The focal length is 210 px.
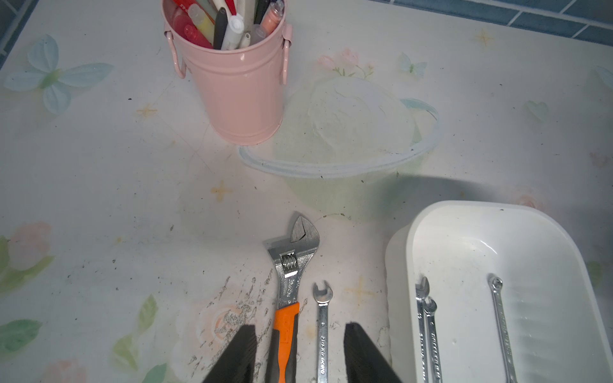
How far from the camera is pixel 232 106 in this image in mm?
206

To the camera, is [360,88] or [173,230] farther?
[360,88]

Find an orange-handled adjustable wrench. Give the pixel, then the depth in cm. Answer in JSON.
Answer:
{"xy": [288, 291], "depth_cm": 21.6}

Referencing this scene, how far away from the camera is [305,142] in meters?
0.272

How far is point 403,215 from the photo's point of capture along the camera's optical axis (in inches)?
10.12

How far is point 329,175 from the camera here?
0.863 ft

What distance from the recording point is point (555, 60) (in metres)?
0.358

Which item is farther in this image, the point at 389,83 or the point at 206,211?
the point at 389,83

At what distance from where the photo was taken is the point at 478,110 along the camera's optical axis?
314mm

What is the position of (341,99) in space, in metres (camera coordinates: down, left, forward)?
(-0.136, -0.057, 0.295)

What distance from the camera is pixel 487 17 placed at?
378 millimetres

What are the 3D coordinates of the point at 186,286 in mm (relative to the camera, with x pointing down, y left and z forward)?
(77, 114, 218)

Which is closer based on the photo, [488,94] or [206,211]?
[206,211]

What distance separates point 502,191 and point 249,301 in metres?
0.339

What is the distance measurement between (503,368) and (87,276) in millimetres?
436

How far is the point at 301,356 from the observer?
21.0 centimetres

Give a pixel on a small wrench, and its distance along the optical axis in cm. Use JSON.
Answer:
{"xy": [322, 318], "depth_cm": 21.6}

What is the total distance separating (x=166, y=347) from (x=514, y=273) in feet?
1.242

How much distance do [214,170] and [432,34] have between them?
1.306ft
